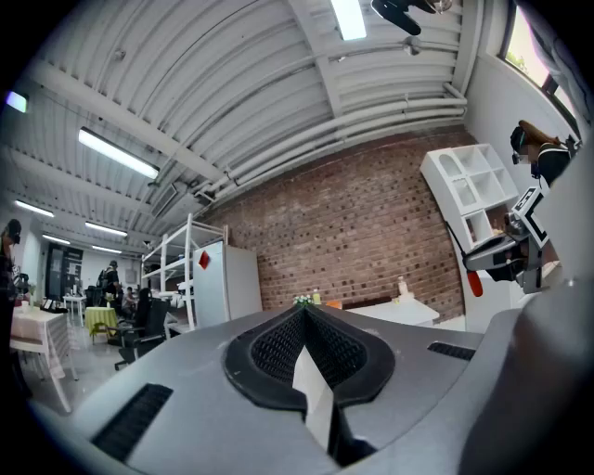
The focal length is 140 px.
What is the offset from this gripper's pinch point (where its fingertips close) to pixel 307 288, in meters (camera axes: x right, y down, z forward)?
(0.066, 0.512, 1.327)

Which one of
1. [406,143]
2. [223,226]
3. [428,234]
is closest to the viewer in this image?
[428,234]

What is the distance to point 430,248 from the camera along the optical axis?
1.058m

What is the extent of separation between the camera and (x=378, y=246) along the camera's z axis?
1.261m

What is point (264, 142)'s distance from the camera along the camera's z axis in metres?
1.758

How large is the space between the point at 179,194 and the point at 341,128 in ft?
8.700

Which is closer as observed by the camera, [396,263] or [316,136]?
[396,263]

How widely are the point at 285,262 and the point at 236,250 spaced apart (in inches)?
22.08

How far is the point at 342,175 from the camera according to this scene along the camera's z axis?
1554 mm

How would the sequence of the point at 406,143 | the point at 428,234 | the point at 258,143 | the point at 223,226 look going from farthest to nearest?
the point at 223,226
the point at 258,143
the point at 406,143
the point at 428,234

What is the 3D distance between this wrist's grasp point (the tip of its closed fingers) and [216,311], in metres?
1.379

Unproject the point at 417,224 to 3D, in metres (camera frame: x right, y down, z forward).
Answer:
(1.140, -0.107, 1.147)

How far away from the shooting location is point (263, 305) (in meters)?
1.589

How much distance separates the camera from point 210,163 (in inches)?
71.31

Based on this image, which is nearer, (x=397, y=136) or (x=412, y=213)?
(x=412, y=213)

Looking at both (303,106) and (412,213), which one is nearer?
(412,213)

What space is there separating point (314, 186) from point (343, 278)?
44.18 inches

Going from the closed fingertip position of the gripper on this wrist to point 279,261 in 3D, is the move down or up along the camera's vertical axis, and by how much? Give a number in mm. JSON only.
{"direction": "down", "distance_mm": 245}

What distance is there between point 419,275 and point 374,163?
4.226ft

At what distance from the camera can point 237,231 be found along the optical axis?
6.555 ft

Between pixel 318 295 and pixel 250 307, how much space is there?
0.725m

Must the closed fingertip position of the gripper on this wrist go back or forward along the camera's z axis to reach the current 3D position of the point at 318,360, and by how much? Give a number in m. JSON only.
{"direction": "back", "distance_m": 0.032}

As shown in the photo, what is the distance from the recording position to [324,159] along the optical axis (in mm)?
1700

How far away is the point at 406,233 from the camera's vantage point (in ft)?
3.855

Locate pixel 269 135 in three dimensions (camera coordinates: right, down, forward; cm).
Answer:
(-42.7, -137.8, 167.5)

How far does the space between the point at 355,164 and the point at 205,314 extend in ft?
7.549

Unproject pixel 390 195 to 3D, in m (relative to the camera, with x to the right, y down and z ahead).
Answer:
(0.937, -0.426, 1.301)
